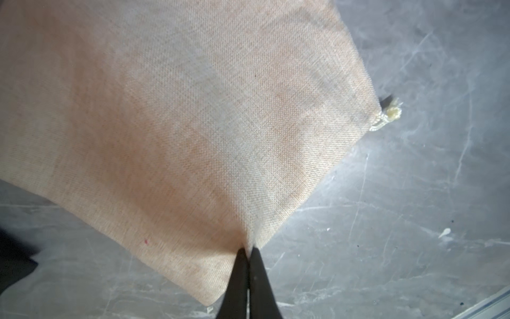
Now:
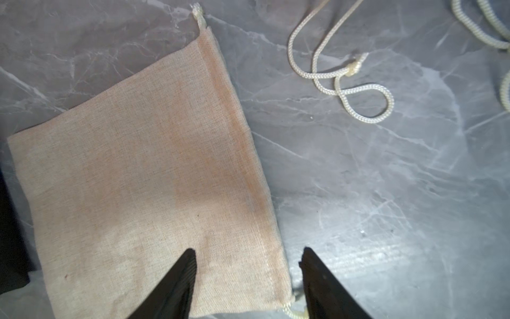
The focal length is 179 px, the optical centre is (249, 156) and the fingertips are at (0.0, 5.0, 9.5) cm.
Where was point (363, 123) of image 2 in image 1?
out of view
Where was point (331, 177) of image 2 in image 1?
[375, 21]
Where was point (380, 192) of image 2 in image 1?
[422, 27]
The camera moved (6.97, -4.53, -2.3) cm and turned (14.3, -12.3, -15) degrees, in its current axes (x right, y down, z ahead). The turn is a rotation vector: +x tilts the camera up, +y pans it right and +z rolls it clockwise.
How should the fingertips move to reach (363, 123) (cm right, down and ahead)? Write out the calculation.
Same point in image 1: out of view, so can't triangulate
Depth by eye ≈ 14.0 cm
Right of the camera = (x − centre x) × depth / focal length = (363 − 249) × 14.0 / 179 = 8.9 cm
Down from the camera = (y − centre y) × depth / focal length = (123 − 156) × 14.0 / 179 = -2.6 cm
Offset = (right, down, depth) − fingertips = (8.9, -2.6, 14.0) − (0.0, 5.0, 9.5) = (8.9, -7.6, 4.5) cm
Between the fingers? no
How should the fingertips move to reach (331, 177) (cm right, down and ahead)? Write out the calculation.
Same point in image 1: (375, 21)
Lens distortion: small
With the camera's turn undone = (375, 21) rotated by (-14.3, 12.3, 15) degrees = (450, 104)
Disparity in x = 450 − 331 = 119 px
Pixels from centre = 450 − 249 = 201 px
Depth = (focal length × move right − pixels from centre × move ahead) / disparity = (179 × 6.97 − 201 × (-2.3)) / 119 = (1247.63 − (-462.3)) / 119 = 1709.93 / 119 = 14.4 cm
Right of the camera ≈ 6.6 cm
Down from the camera ≈ 1.5 cm
Offset = (right, down, depth) − fingertips = (6.6, 1.5, 14.4) − (0.0, 5.0, 9.5) = (6.6, -3.5, 4.9) cm
Between the fingers? no
